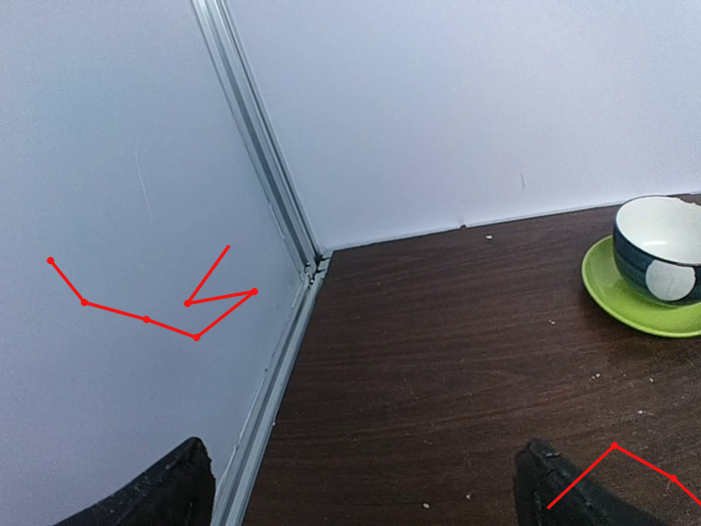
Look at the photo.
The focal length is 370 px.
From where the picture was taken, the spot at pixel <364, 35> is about 370mm away.
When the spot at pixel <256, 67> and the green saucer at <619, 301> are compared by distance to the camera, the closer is the green saucer at <619, 301>.
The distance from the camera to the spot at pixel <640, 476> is 155mm.
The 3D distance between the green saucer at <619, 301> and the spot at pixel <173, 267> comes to 375mm.
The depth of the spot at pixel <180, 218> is 296mm.
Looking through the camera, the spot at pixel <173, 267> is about 280mm away.
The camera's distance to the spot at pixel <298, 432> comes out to 268mm.
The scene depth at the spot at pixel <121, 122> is 232mm.
